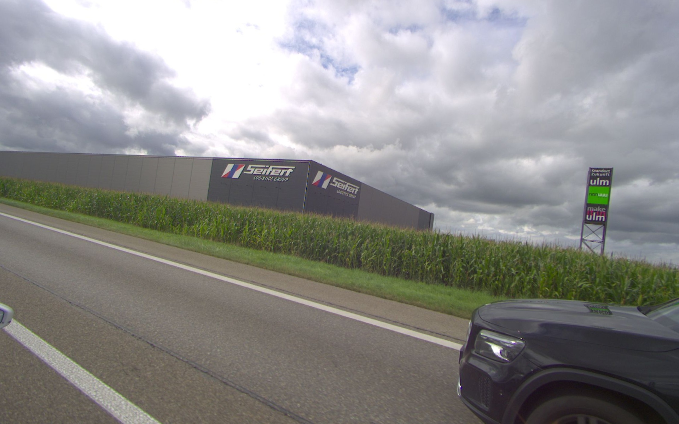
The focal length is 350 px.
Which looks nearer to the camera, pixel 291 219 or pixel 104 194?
pixel 291 219

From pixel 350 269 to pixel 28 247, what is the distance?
9.32 m

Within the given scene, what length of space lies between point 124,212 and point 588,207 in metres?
83.1

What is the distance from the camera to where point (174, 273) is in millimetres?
7353

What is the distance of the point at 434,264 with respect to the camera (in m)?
12.2

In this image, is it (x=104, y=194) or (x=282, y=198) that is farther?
(x=282, y=198)

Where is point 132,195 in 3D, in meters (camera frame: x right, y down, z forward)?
(-15.70, -1.90, 26.20)

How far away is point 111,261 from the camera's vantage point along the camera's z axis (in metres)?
7.76

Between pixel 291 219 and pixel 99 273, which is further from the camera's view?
pixel 291 219

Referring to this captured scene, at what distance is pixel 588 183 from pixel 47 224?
87.8 m

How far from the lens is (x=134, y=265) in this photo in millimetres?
7755

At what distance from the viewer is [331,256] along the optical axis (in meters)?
14.5

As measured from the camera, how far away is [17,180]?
118 feet

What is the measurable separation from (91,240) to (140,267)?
15.0ft

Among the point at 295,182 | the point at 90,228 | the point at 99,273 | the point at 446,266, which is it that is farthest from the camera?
the point at 295,182

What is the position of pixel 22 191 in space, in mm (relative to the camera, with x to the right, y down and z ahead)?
(-28631, -2615, 31392)

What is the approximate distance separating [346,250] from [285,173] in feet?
210

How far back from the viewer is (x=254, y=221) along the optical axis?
18.0 metres

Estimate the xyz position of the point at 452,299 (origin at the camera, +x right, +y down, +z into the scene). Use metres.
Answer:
(2.74, 1.84, 8.59)

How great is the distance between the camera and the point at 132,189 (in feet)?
84.6

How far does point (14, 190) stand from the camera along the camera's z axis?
3228cm

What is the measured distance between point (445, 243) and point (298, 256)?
241 inches

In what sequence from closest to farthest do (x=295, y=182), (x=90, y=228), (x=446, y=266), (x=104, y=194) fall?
(x=446, y=266) < (x=90, y=228) < (x=104, y=194) < (x=295, y=182)
